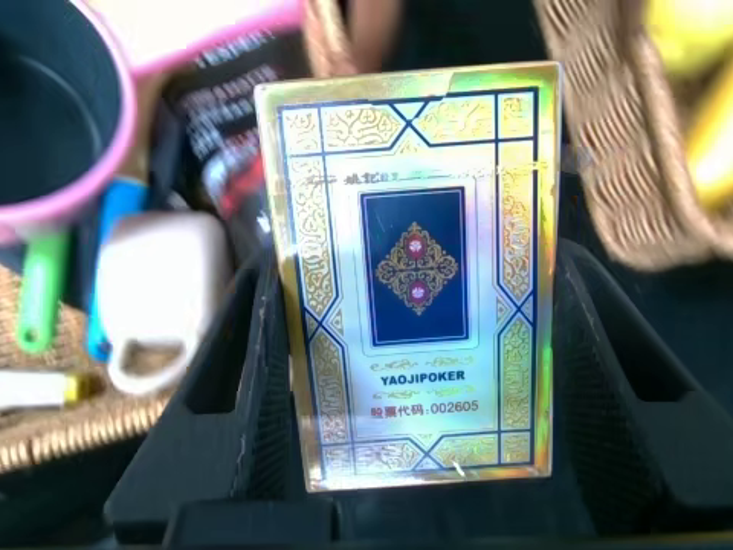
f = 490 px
Estimate how far the green-and-cream card box at 419,275 lies from the spot at pixel 321,278 in the physical scene. (Unit: cm)
approx. 2 centimeters
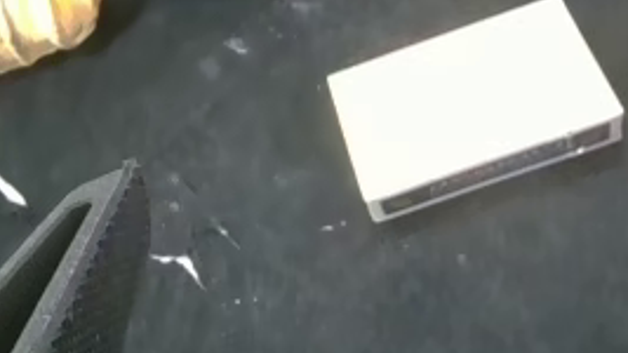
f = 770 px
Estimate how far the card box at 476,102 lies from the spot at pixel 8,245 in the physical scene. (Unit: cm)
approx. 20 centimeters
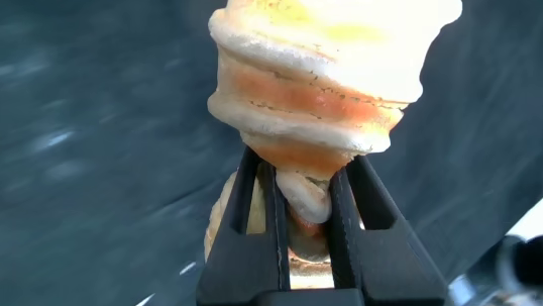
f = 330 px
Estimate how far the spot at pixel 144,170 lies from the ridged orange-and-cream bread roll at 327,63 in the physical scene. (Unit: cm)
approx. 14 centimeters
